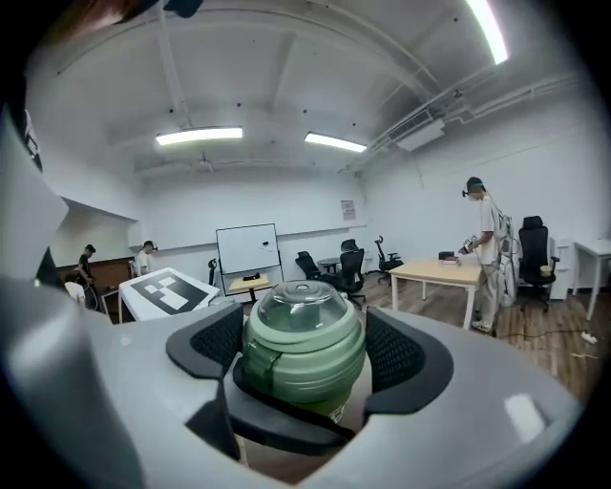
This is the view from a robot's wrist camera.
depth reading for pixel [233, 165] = 2.8 m.
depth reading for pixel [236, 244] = 2.8 m.
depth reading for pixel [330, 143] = 2.2 m.
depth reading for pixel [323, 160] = 3.5 m.
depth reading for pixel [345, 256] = 2.2 m.
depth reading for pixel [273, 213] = 3.2 m.
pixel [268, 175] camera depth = 3.2 m.
